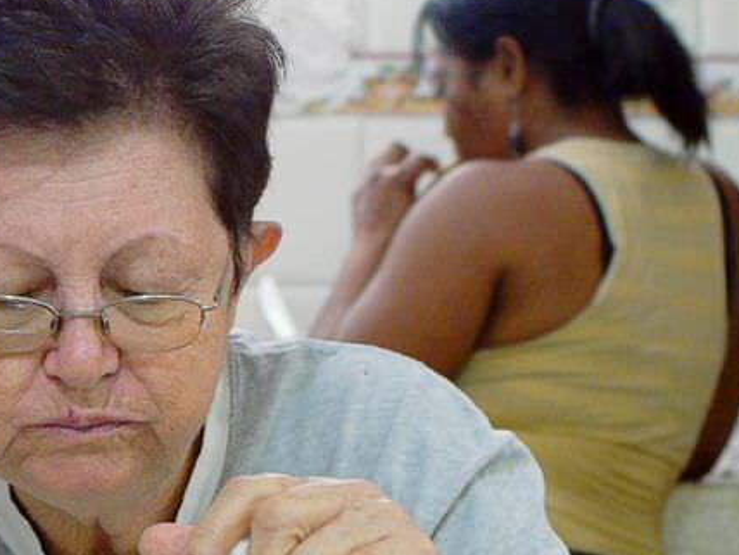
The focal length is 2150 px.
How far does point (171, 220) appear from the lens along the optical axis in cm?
125

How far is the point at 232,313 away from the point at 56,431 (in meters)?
0.16

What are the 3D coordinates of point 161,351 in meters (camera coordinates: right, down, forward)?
(-0.12, 0.04, 1.23)

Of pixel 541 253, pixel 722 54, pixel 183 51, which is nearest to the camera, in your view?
pixel 183 51

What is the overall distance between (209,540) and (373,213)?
1.77 meters

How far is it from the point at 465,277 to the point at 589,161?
0.63 feet

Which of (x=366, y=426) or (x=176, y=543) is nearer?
(x=176, y=543)

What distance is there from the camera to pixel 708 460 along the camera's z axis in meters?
2.60

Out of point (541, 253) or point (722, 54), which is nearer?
point (541, 253)

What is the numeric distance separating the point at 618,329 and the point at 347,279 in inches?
18.5

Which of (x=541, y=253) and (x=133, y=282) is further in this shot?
(x=541, y=253)

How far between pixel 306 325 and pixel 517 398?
82 cm

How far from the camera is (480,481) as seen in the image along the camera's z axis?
4.50ft

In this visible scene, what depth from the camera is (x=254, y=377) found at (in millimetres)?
1443

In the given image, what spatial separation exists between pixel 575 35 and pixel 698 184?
0.22m

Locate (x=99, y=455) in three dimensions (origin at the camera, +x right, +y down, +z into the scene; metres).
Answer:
(-0.15, 0.10, 1.22)

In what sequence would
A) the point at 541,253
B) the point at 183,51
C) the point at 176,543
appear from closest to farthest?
the point at 176,543 < the point at 183,51 < the point at 541,253

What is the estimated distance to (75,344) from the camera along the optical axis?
120cm

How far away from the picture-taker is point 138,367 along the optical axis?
1224 millimetres

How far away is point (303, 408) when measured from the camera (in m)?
1.43

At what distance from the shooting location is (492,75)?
2.49 m

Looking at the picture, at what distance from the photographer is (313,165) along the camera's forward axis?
314cm

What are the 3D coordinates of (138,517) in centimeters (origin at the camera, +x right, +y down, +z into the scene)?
(-14, 15, 132)
